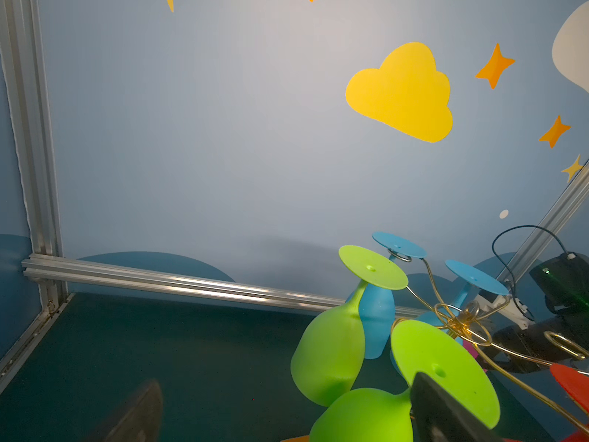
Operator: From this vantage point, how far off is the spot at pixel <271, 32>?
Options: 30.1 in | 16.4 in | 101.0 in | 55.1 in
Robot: 16.4 in
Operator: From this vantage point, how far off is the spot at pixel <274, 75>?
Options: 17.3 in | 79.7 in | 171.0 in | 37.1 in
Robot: 17.3 in
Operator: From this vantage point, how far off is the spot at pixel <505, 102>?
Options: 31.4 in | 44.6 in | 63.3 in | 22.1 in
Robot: 22.1 in
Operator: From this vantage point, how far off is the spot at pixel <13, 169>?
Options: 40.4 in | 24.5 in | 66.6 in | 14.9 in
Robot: 14.9 in
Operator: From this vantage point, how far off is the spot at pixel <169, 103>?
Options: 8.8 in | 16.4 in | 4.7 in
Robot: 16.4 in
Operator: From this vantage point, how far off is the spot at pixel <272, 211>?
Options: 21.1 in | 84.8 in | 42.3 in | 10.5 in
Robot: 21.1 in
